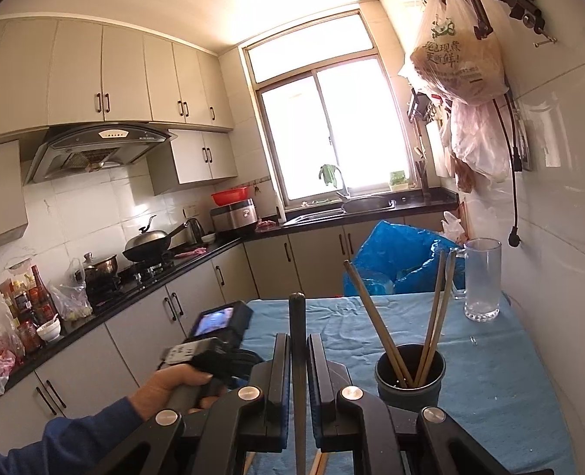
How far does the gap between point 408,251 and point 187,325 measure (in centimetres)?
112.6

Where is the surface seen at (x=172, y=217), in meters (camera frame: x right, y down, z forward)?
(-0.953, -0.182, 1.980)

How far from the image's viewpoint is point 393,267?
86.6 cm

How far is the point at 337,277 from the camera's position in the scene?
5.492 ft

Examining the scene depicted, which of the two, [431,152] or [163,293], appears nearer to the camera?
[163,293]

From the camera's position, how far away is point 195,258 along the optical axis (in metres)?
1.48

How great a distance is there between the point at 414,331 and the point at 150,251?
1389mm

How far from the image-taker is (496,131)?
1.662 feet

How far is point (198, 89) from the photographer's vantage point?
1.84 meters

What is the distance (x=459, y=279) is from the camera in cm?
64.3

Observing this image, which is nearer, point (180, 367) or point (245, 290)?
point (180, 367)

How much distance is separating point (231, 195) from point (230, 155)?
1.391ft

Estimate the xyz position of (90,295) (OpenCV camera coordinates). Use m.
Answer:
(-0.971, 0.243, 0.984)

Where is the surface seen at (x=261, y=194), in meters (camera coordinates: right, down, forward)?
(-0.271, -0.388, 2.332)

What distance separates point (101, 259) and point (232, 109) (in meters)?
1.75

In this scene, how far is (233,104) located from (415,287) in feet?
7.43

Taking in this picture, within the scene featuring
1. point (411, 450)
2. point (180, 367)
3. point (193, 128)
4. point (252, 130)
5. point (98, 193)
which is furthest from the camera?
point (252, 130)

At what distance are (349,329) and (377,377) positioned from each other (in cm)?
28.2

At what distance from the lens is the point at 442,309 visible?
0.851 feet

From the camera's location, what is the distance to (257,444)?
5.4 cm

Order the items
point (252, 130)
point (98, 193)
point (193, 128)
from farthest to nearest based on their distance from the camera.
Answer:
point (252, 130) > point (193, 128) > point (98, 193)

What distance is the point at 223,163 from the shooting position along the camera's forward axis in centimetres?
220.2

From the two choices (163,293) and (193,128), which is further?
(193,128)
